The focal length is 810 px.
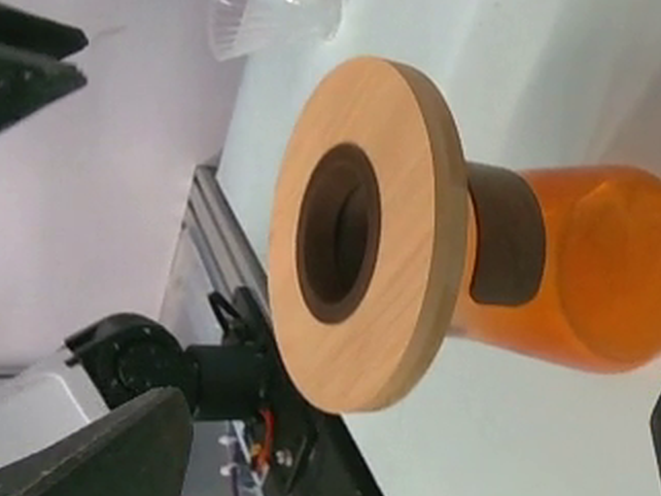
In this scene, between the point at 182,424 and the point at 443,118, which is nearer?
the point at 182,424

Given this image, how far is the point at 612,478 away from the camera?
336mm

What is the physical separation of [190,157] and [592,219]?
2.160ft

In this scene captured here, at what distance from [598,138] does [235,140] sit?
499 mm

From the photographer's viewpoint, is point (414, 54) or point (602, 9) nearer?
point (602, 9)

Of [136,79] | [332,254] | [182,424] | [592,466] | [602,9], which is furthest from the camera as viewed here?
[136,79]

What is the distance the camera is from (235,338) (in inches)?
28.36

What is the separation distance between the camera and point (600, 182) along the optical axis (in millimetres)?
304

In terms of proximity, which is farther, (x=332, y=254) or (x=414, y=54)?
(x=414, y=54)

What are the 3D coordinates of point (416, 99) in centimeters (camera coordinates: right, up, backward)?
(2.6, 4.3, -24.0)

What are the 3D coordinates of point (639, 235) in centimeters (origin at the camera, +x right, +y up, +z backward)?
(11.8, 0.5, -29.9)

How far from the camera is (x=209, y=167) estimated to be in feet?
2.97

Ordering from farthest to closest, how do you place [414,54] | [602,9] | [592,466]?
[414,54] > [602,9] > [592,466]

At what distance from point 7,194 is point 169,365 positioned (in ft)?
1.14

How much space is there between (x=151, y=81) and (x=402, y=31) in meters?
0.37

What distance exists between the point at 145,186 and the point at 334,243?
64.5cm

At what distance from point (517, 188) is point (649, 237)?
0.06 metres

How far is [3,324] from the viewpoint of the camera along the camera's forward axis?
0.93 m

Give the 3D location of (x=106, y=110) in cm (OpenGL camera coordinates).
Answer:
(-21.9, 13.5, -84.1)

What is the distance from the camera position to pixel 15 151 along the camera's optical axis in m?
0.83

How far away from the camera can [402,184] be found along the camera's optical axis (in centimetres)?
24.4

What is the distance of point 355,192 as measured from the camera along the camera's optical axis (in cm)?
27.4

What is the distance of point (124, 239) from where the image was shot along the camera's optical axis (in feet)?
3.03
